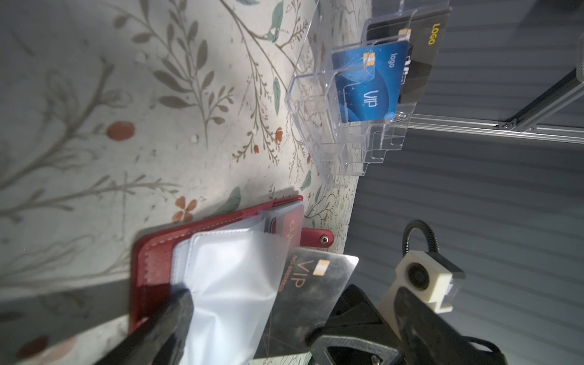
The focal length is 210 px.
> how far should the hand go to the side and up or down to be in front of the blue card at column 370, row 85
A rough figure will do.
Needs 0.07 metres right and 0.08 metres up to point at the blue card at column 370, row 85.
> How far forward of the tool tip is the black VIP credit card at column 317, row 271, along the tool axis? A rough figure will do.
Looks like 0.02 metres.
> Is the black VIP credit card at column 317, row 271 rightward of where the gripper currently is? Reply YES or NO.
YES.
